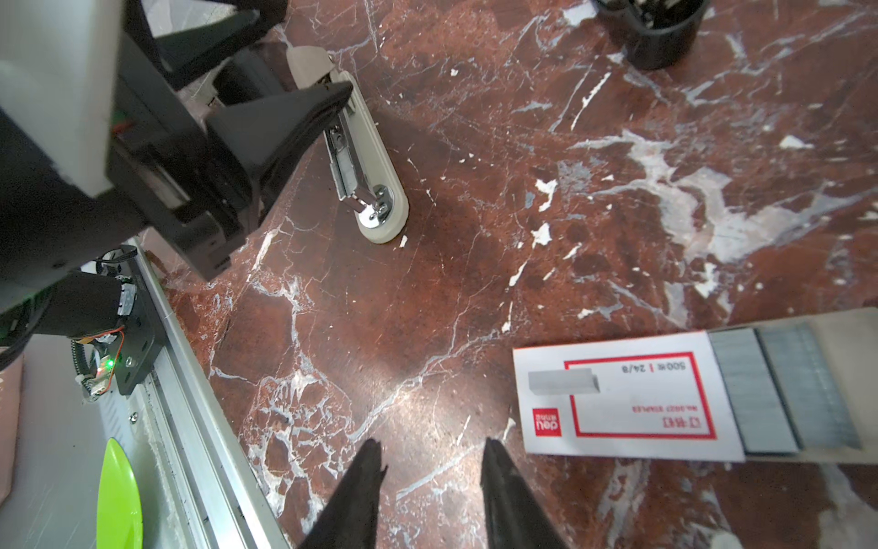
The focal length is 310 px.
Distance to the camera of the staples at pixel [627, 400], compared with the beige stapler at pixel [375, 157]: closer.
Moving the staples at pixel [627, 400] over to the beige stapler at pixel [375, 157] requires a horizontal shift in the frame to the left.
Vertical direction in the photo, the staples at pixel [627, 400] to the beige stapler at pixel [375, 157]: up.
